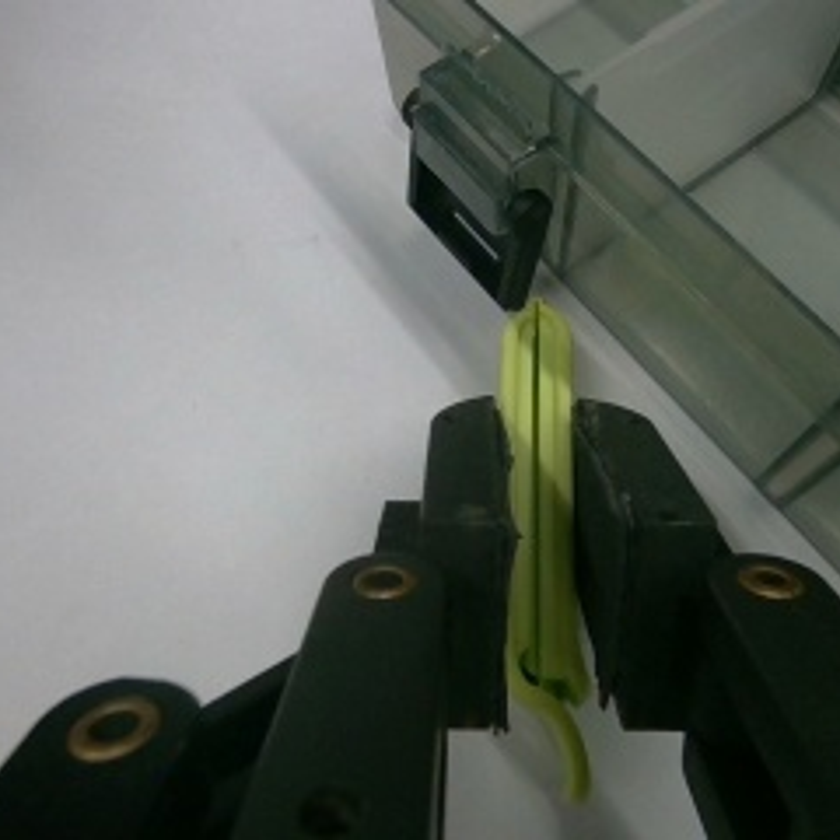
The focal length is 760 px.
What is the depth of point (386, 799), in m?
0.046
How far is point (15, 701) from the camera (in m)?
0.105
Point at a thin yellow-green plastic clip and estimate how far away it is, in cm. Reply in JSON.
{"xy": [540, 656], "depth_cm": 8.3}
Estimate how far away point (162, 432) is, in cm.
11.9
